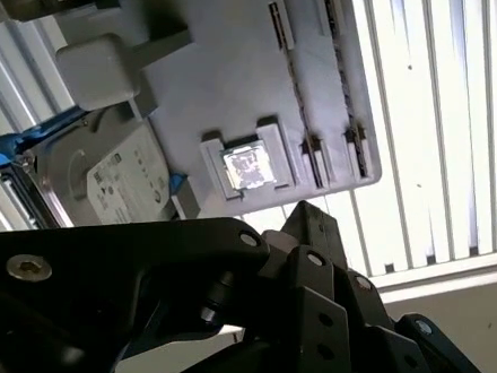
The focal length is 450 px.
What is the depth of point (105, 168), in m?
0.279
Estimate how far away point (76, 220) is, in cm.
24.4
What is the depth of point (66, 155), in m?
0.247
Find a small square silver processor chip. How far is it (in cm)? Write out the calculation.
Location: (246, 162)
Edges: (242, 146), (255, 188)
Size in the image = sqrt((255 - 242)^2 + (188 - 146)^2) = 44 px
True size ≈ 3.6 cm
Depth = focal length * true size / size in the image = 450 * 3.6 / 44 = 36.8 cm
